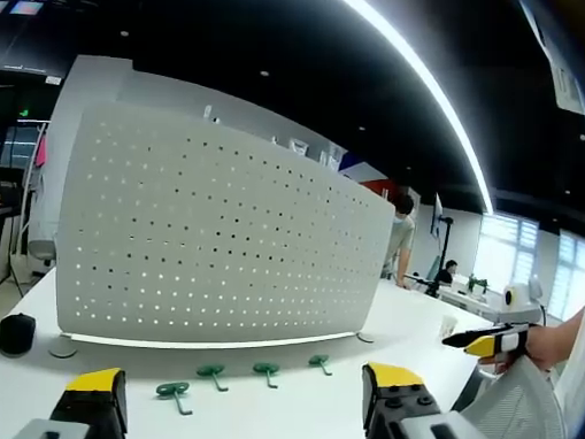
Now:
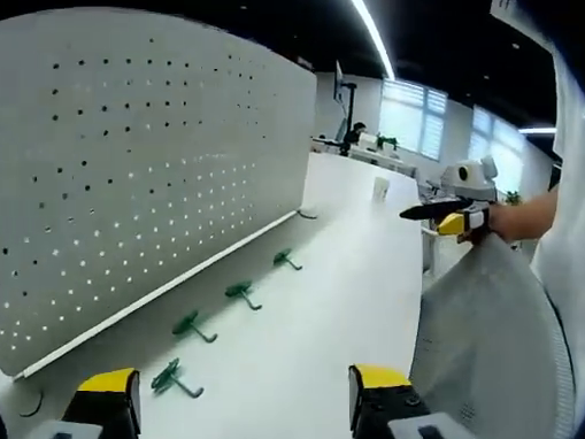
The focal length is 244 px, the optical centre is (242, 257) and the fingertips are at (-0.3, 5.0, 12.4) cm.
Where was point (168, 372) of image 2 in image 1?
[174, 388]
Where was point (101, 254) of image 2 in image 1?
[174, 294]
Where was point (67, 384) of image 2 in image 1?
[98, 359]
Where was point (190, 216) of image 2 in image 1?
[263, 300]
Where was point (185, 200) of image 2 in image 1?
[263, 286]
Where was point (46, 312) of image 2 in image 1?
[116, 307]
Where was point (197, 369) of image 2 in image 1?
[198, 401]
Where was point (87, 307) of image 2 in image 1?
[146, 324]
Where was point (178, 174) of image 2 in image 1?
[265, 265]
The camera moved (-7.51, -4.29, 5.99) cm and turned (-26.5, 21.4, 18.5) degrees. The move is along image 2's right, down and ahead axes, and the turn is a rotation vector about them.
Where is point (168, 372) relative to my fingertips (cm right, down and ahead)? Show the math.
Same point in image 1: (174, 388)
Lens distortion: too large to triangulate
Estimated depth ≈ 22.3 cm
Right of the camera ≈ -7.6 cm
Down from the camera ≈ 11.8 cm
From the fingertips = (right, down, depth) - fingertips = (-7.6, 11.8, 22.3) - (-0.3, 5.0, 12.4) = (-7.3, 6.8, 9.9) cm
Between the fingers? no
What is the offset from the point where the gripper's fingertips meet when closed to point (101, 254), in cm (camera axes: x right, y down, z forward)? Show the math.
Same point in image 1: (174, 294)
Lens distortion: too large to triangulate
Estimated depth ≈ 24.2 cm
Right of the camera ≈ -15.9 cm
Down from the camera ≈ -0.4 cm
From the fingertips = (right, down, depth) - fingertips = (-15.9, -0.4, 24.2) - (-0.3, 5.0, 12.4) = (-15.6, -5.4, 11.8) cm
Between the fingers? no
